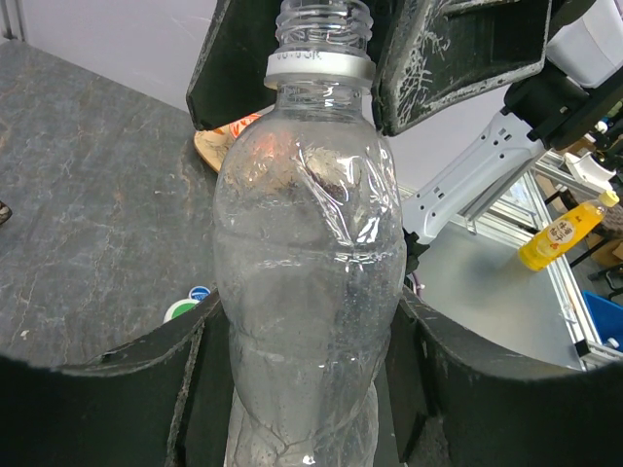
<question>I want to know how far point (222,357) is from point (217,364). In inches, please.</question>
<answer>It comes to 0.2 in.</answer>
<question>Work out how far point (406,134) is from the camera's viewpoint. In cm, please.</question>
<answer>Roughly 79.1 cm.</answer>
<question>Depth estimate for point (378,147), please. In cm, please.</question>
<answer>Estimated at 10.2 cm.</answer>
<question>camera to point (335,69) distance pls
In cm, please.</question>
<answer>9.4 cm, roughly.</answer>
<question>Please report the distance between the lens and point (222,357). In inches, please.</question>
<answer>Point (222,357) sits about 4.1 in away.</answer>
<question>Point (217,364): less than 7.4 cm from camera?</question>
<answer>No</answer>
